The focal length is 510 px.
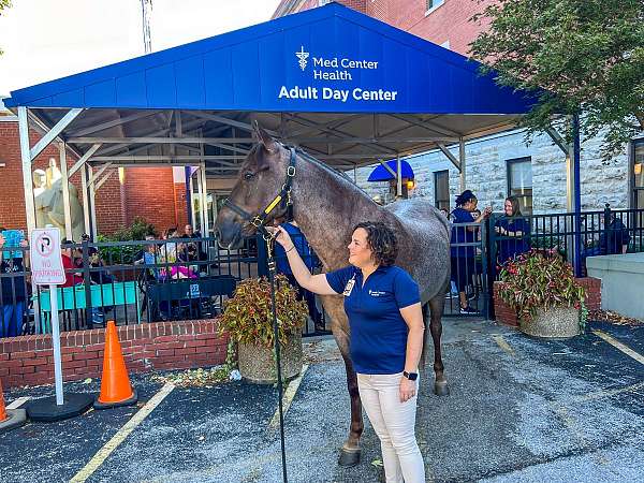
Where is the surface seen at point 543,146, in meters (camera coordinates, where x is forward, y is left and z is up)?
(13.49, -5.85, 2.51)

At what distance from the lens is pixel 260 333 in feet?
17.6

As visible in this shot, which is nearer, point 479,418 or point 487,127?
point 479,418

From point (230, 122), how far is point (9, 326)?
5060 mm

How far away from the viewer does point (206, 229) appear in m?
13.8

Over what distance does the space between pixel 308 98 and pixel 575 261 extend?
5035mm

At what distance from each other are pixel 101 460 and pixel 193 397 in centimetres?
132

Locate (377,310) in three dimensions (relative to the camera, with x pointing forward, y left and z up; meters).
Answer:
(2.72, -0.29, -0.37)

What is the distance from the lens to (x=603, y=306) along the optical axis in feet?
25.7

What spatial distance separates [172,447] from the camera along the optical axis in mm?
4059

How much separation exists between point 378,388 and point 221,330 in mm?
3244

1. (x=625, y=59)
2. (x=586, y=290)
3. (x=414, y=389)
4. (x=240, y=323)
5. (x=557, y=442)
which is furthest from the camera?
(x=586, y=290)

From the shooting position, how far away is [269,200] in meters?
3.26

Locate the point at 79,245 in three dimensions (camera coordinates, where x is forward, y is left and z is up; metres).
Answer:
(5.96, 2.82, -0.04)

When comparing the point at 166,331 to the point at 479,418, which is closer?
the point at 479,418

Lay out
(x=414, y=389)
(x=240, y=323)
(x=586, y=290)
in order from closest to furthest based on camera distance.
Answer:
(x=414, y=389) < (x=240, y=323) < (x=586, y=290)

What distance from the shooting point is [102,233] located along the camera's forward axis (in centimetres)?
1798

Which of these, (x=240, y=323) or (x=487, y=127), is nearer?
(x=240, y=323)

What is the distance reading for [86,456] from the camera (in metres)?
3.96

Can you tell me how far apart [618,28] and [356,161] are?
1125 cm

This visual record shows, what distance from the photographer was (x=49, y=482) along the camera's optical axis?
359 centimetres

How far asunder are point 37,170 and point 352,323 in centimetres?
1651

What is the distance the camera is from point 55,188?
1571 centimetres
